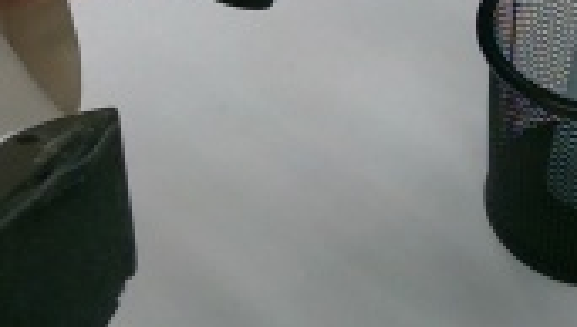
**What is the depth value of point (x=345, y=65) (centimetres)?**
Depth: 37.6 cm.

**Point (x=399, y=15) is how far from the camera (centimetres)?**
39.4 cm or so.

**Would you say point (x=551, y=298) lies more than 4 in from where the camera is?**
yes

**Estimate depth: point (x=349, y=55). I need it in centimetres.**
About 37.9 cm from the camera.

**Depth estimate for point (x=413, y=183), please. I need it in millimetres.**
About 320 mm.

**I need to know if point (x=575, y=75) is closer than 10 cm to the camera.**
no

